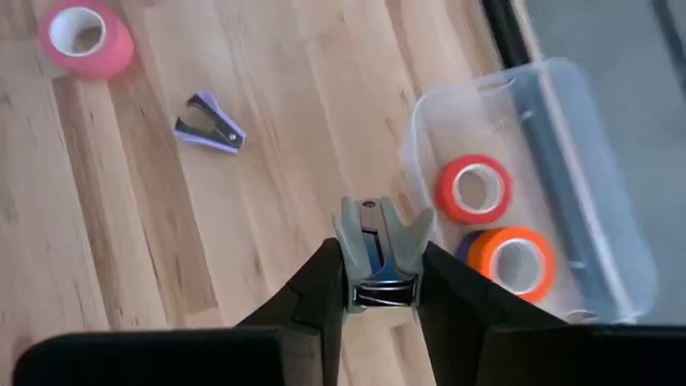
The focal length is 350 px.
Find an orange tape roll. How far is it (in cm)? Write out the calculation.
Location: (510, 256)
Edge pixels: (480, 237), (553, 279)
Span in the image = √((553 - 480)² + (279 - 237)²) = 84 px
True span ≈ 6.4 cm
Distance from the camera = focal length × true span / span in the image = 350 × 6.4 / 84 = 26.7 cm
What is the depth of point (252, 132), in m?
0.317
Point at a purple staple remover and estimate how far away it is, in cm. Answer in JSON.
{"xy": [225, 138], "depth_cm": 30.2}
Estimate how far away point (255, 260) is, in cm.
30.5
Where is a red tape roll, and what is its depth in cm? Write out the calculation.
Location: (477, 164)
Edge pixels: (436, 189), (510, 189)
Span in the image = 510 - 436 = 74 px
True span ≈ 6.4 cm
Distance from the camera = focal length × true span / span in the image = 350 × 6.4 / 74 = 30.3 cm
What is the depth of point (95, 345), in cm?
3.5
